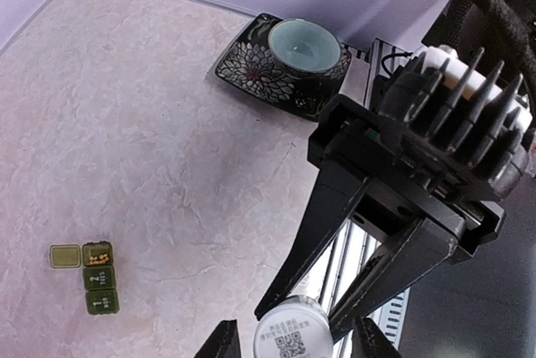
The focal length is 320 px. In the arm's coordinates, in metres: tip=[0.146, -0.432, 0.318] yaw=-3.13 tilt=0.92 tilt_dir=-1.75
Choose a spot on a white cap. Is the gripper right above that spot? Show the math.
White cap: at (292, 343)
Going straight down, the gripper lands at: (296, 332)
Gap right in the picture ≈ -0.001 m
Gap up in the picture ≈ -0.003 m
Picture right, in the arm's axes = (cos(yaw), sin(yaw)) = (cos(-3.13), sin(-3.13)) = (-1.000, -0.012)
Picture up, in the arm's axes = (-sin(yaw), cos(yaw)) = (0.012, -1.000)
Move = gap right × picture right + gap up × picture up = -0.001 × (-1.000, -0.012) + (-0.003) × (0.012, -1.000) = (0.001, 0.003) m
New position = tip + move = (0.146, -0.432) + (0.001, 0.003) = (0.147, -0.429) m
Distance to move = √(0.001² + 0.003²) = 0.003 m
Lined up (within 0.02 m)? 0.003 < 0.02, so yes
